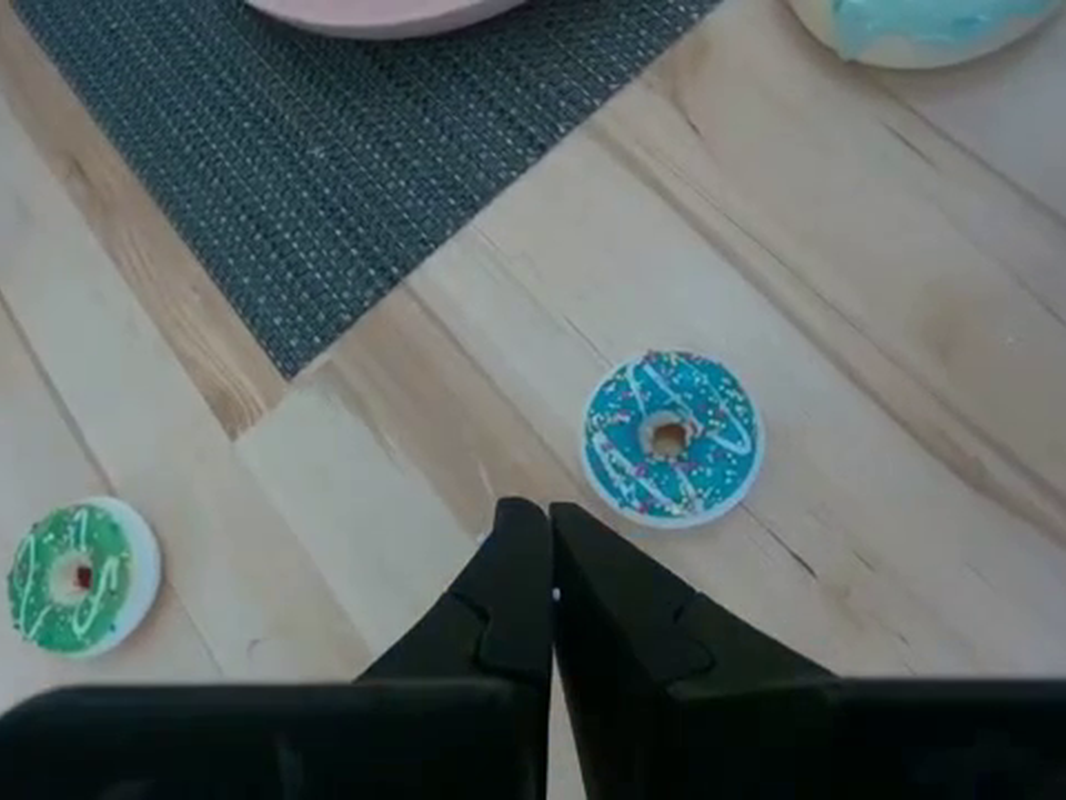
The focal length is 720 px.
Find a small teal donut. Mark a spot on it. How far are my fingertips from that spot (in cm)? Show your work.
Where the fingertips would meet: at (547, 527), depth ≈ 10.9 cm
Small teal donut: at (676, 441), depth ≈ 19.8 cm
Ahead = object depth − fingertip depth = 19.8 − 10.9 = 8.9 cm
Right of the fingertips ≈ 4.4 cm
Down from the fingertips ≈ -0.9 cm
Straight-line distance = √(ahead² + right² + down²) = √(8.9² + 4.4² + (-0.9)²) = 10.0 cm
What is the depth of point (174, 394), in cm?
25.0
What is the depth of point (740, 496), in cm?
18.6
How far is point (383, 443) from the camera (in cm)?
22.8
